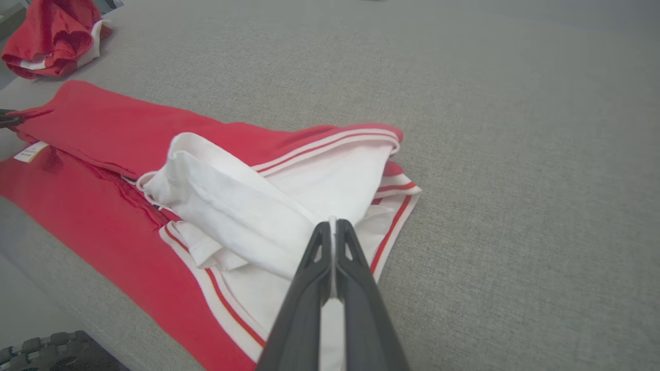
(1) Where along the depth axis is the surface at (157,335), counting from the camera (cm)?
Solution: Approximately 16.1 cm.
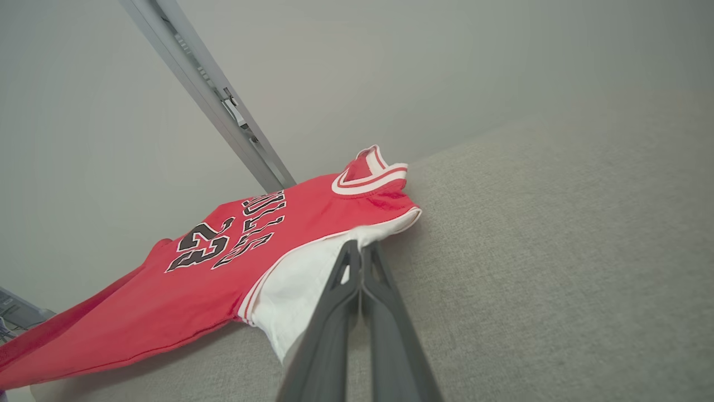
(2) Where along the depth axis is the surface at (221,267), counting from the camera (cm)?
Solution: Approximately 24.6 cm.
